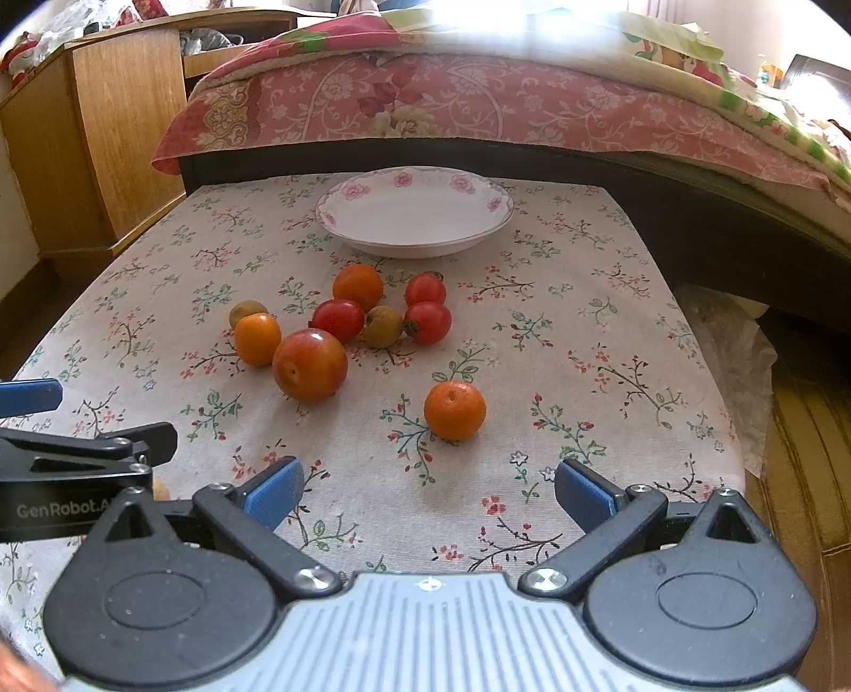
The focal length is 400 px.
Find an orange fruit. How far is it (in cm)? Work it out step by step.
Pixel: (453, 409)
Opposite edges: (424, 411), (485, 411)
Size in the image = 485 - 424 = 61 px
Real size ≈ 3.2 cm
Depth = focal length * real size / size in the image = 400 * 3.2 / 61 = 21.0 cm
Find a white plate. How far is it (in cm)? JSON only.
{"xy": [409, 212], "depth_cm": 37.8}
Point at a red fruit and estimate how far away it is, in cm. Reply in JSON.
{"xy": [341, 318], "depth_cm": 24.7}
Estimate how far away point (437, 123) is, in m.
0.410
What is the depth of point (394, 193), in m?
0.398
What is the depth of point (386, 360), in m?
0.252
